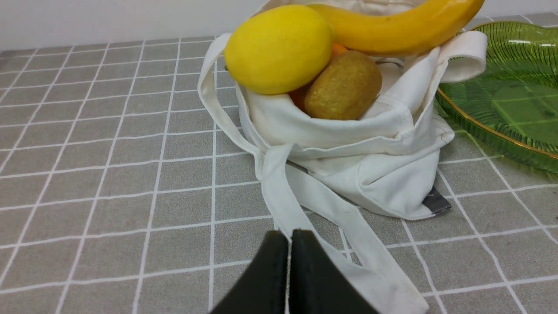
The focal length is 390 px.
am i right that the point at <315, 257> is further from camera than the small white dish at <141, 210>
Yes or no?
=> Not found.
Give me the depth of the point at <189, 203>.
=> Approx. 30 cm.
distance the point at <190, 266> and the point at <362, 37>
=> Approx. 22 cm.
